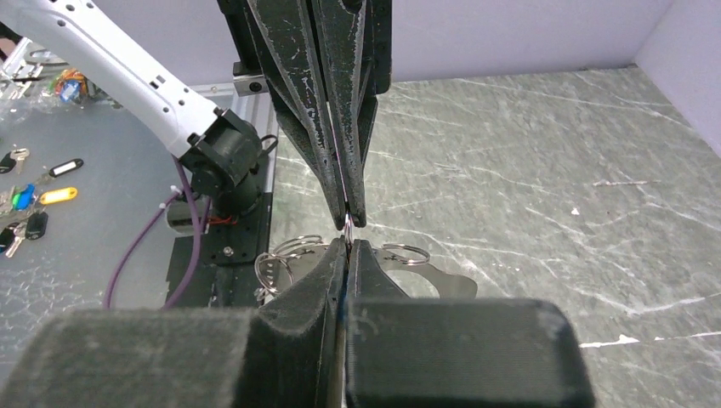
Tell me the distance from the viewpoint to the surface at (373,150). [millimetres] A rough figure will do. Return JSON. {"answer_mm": 601}
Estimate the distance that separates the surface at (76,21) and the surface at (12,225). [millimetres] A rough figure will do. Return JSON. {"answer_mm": 355}
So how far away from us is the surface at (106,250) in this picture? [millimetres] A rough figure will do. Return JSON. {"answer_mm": 496}
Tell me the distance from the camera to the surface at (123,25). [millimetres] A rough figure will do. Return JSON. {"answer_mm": 621}
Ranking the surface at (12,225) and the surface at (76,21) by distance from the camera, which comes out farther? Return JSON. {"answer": "surface at (12,225)"}
